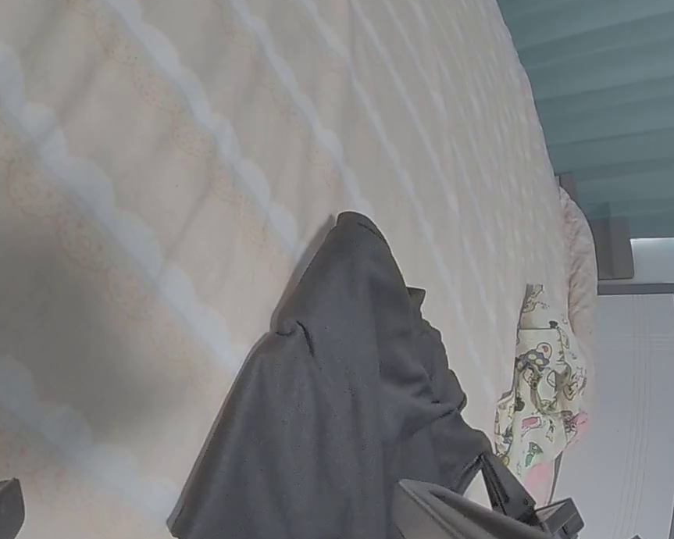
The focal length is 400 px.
| range delta the spot at <522, 182> minus the spot at <188, 476> | 67 cm |
| measured depth of the spot at <545, 238> | 101 cm |
| direct distance the spot at <62, 26>–the spot at <501, 4> | 163 cm |
| the spot at <62, 26> camera range | 13 cm |
| estimated depth of the spot at <501, 4> | 133 cm |
| farther from viewpoint the spot at <168, 251> vs the spot at <261, 457> | The spot at <261, 457> |
